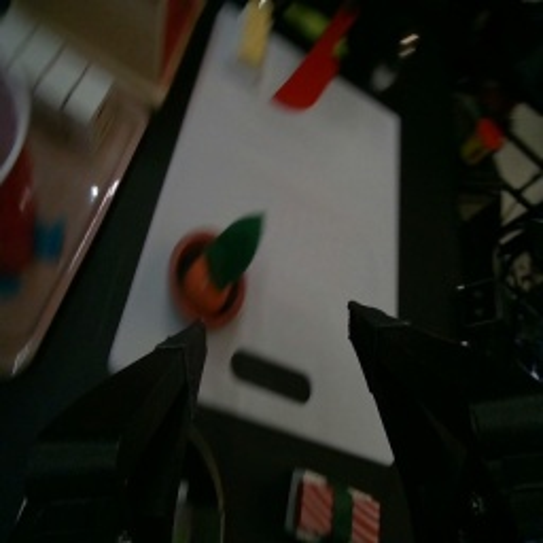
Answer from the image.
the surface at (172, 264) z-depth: 27.0 centimeters
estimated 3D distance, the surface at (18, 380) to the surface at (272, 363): 18.6 centimeters
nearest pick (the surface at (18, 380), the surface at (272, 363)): The surface at (18, 380)
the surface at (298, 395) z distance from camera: 29.5 centimeters
